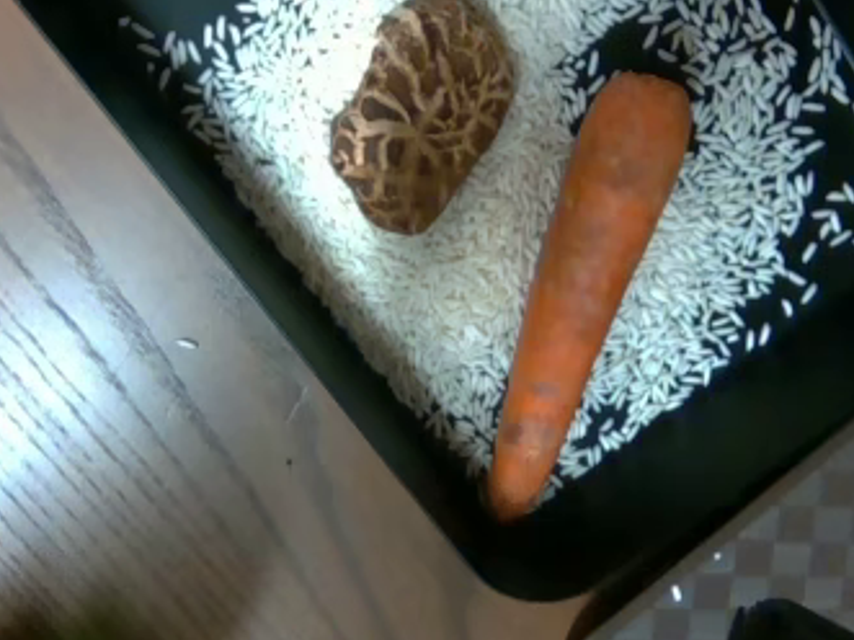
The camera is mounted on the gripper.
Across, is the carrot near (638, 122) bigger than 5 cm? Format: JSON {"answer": false}
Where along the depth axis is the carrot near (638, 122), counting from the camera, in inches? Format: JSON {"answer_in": 8.7}
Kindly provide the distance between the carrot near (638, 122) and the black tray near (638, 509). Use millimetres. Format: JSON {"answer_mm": 118}
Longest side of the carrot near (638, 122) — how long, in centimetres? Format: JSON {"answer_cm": 13.6}
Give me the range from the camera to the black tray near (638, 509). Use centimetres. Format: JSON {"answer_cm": 26.2}
